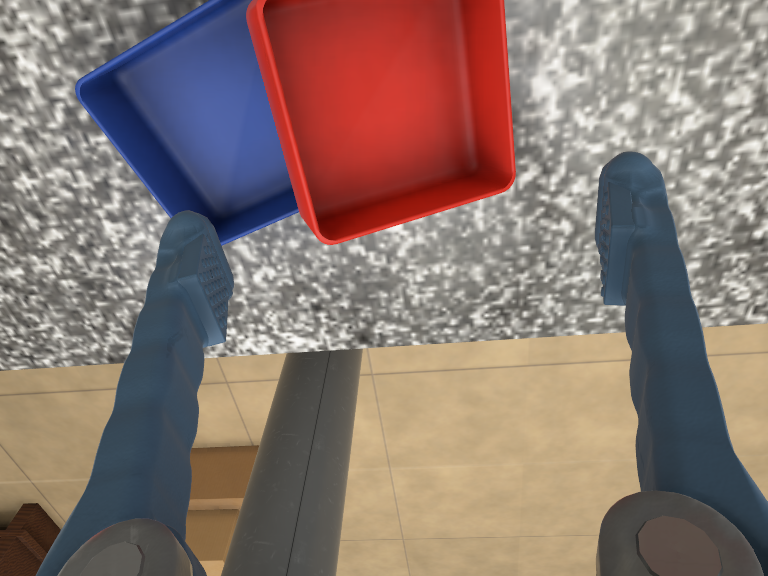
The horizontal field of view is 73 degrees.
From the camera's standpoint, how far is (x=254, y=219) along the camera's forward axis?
0.344 metres

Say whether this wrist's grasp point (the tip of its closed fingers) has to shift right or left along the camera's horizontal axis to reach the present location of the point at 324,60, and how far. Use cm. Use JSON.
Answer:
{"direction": "left", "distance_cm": 3.8}

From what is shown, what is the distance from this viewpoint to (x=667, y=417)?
0.275ft

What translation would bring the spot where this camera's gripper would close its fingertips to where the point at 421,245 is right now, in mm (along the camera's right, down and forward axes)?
(22, -10, 210)

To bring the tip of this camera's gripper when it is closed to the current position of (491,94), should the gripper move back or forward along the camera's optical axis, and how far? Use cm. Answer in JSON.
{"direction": "forward", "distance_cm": 11.1}

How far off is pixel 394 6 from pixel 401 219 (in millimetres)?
114

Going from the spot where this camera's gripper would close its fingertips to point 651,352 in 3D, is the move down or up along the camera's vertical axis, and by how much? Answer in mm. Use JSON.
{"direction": "down", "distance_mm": 34}

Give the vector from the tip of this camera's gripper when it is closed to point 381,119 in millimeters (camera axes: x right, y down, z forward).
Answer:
(-8, -76, 123)

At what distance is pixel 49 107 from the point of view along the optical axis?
338 mm

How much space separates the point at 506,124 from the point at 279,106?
0.402 feet

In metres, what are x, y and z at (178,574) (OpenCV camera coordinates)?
(-0.029, 0.041, 0.074)

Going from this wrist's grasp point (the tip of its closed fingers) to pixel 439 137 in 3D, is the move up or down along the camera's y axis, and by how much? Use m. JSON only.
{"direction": "up", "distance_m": 0.070}

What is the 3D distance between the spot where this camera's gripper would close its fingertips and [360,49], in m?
0.151

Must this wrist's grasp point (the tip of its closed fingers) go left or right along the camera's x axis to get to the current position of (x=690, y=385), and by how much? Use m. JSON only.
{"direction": "right", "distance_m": 0.046}

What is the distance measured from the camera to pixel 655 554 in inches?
2.50

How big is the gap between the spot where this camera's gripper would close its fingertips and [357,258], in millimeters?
221

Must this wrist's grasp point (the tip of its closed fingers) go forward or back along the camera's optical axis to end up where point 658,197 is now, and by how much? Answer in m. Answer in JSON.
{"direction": "back", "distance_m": 0.034}

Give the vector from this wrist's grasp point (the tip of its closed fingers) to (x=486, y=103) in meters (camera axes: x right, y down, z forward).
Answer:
(0.052, -0.084, 0.119)

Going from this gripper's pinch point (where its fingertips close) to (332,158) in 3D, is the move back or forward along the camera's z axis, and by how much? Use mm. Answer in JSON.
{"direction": "forward", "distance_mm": 122}

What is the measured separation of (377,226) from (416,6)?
0.122 metres
